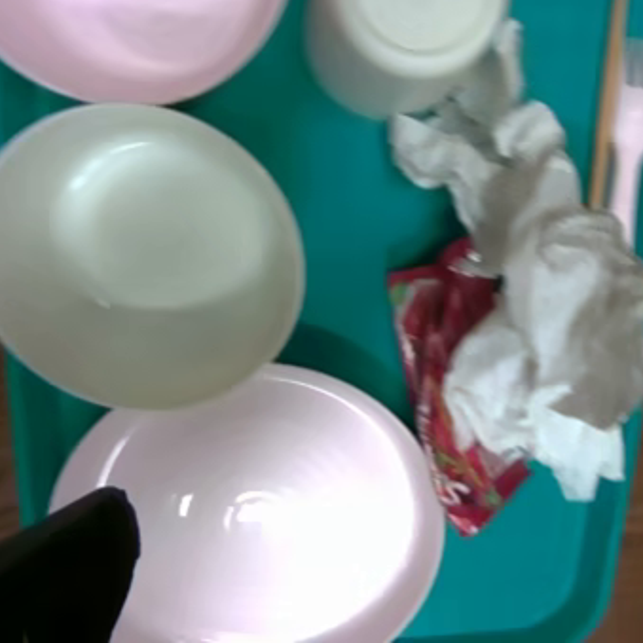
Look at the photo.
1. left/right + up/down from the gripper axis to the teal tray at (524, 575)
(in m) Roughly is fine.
right 0.06, then down 0.23
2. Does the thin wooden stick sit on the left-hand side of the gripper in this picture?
nope
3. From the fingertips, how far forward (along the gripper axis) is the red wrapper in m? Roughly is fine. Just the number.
0.18
